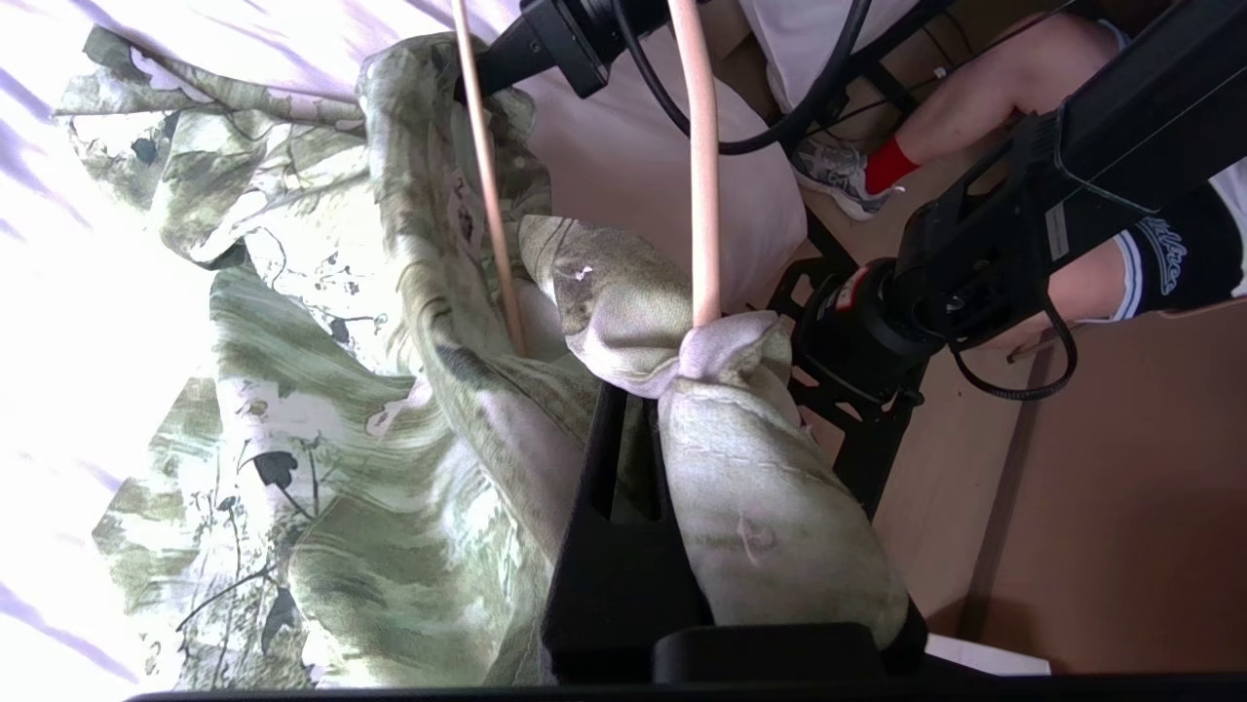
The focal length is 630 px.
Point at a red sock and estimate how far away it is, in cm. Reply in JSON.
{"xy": [889, 164], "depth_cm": 138.7}
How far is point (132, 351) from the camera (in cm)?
33.2
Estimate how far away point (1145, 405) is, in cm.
156.8
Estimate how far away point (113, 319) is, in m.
0.331
